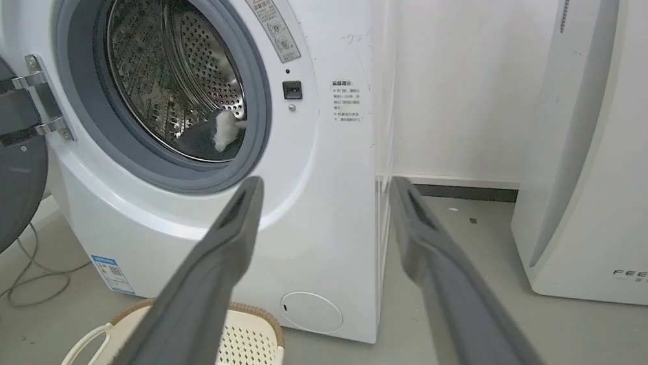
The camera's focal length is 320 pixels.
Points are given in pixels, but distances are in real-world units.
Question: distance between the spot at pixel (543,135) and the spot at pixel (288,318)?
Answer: ~59.4 cm

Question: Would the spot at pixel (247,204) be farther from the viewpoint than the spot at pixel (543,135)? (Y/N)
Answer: N

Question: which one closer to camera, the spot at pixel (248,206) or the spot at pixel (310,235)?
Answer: the spot at pixel (248,206)

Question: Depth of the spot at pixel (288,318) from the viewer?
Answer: ~60.6 cm

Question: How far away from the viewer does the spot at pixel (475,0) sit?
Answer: ~68.4 cm

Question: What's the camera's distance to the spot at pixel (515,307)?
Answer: ~65.3 cm

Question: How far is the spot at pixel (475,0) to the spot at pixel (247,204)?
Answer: ~80.2 cm

